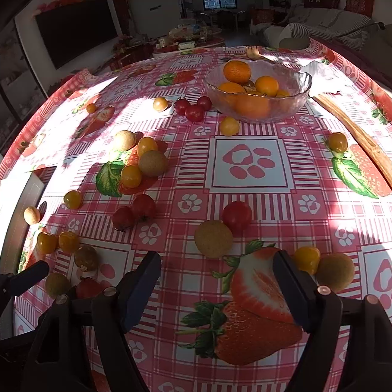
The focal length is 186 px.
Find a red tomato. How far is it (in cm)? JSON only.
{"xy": [236, 215], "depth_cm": 12.1}
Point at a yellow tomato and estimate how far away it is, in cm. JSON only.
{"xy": [307, 259], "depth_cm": 10.1}
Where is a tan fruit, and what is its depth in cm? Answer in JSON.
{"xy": [335, 271], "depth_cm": 9.2}
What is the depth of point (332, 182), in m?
0.145
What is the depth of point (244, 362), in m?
0.086
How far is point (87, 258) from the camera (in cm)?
11.4
